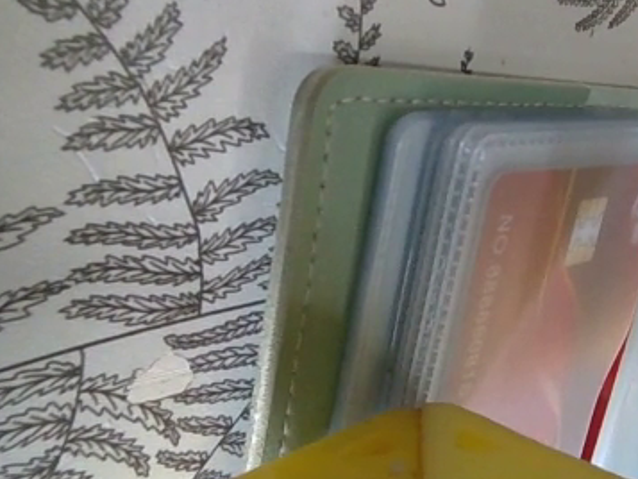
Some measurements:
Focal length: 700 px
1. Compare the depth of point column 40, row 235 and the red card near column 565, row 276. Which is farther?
red card near column 565, row 276
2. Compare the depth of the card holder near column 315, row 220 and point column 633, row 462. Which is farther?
point column 633, row 462
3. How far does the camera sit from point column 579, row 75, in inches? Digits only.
4.3
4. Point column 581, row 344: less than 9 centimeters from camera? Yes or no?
No.
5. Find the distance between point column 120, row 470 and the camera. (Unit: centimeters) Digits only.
8.7
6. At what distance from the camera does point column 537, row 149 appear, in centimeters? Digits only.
8.8
